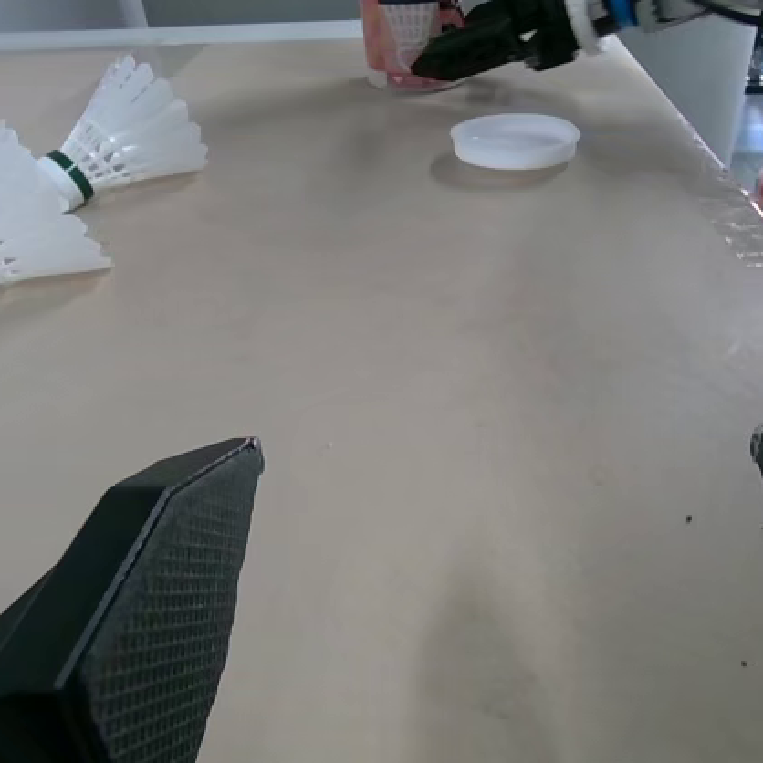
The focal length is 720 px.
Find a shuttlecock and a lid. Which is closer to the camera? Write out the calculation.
Shuttlecock: pixel (134, 134), depth ≈ 35.1 cm
Lid: pixel (495, 141), depth ≈ 38.6 cm
Depths: 35.1 < 38.6
Closer to the camera: shuttlecock
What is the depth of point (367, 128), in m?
0.429
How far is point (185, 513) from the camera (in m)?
0.075
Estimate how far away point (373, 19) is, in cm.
47.1
